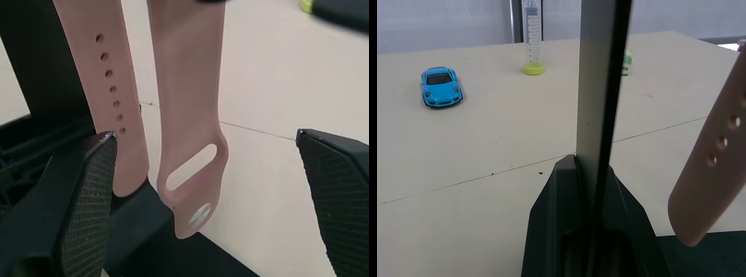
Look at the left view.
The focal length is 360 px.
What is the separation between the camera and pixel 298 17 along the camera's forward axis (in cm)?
40.5

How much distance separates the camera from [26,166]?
12.3 cm

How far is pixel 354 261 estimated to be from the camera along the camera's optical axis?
7.6cm

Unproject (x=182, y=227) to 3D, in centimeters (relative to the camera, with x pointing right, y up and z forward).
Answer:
(-0.1, -4.5, 18.7)

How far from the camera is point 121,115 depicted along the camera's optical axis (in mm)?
131

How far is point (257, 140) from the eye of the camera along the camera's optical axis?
11.01 inches

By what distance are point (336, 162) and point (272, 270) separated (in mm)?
151

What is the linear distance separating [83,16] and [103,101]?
34 mm

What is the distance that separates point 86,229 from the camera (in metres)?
0.072

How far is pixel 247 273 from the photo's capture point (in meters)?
0.210

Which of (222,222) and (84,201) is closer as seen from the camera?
(84,201)

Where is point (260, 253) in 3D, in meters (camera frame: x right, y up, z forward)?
(0.045, -0.068, 0.223)

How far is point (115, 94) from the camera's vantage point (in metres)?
0.121

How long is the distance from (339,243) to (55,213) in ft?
0.198

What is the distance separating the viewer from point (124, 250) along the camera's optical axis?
216 mm

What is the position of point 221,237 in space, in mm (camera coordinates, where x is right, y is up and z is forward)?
(22, -60, 229)

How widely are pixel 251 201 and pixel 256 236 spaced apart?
2.4 cm

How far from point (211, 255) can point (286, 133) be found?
4.61 inches
